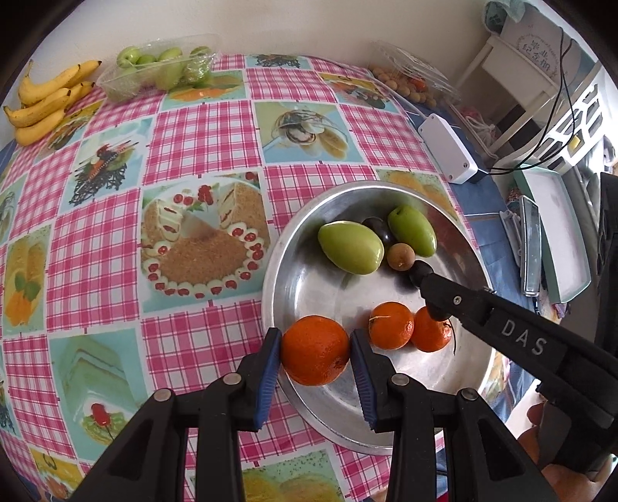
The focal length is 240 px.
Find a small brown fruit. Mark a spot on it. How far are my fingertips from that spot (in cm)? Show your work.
Where the fingertips would meet: pixel (312, 333), depth ≈ 13.1 cm
Small brown fruit: pixel (401, 256), depth ≈ 19.3 cm
Ahead = object depth − fingertip depth = 19.3 − 13.1 = 6.2 cm
Right of the fingertips ≈ 7.6 cm
Down from the fingertips ≈ -4.8 cm
Total distance = √(ahead² + right² + down²) = √(6.2² + 7.6² + (-4.8)²) = 10.9 cm
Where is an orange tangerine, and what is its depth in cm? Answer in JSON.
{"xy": [315, 355], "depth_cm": 10.0}
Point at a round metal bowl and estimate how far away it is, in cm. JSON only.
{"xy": [305, 270], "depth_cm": 18.4}
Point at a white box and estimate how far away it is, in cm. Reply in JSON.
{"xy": [448, 149], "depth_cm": 26.9}
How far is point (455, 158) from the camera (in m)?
0.264
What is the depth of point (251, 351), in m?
0.159
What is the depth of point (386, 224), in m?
0.200
